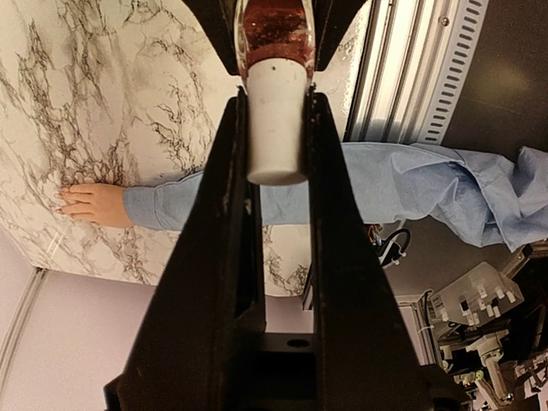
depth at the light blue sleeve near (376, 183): 317 millimeters
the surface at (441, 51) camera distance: 263 millimeters
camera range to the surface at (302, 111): 68 millimeters
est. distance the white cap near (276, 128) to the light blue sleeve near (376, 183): 274 millimeters
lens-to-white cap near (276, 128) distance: 65 millimeters
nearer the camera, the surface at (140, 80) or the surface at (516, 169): the surface at (140, 80)
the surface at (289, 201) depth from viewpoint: 362 millimeters
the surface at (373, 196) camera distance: 322 millimeters
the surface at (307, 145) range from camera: 66 millimeters
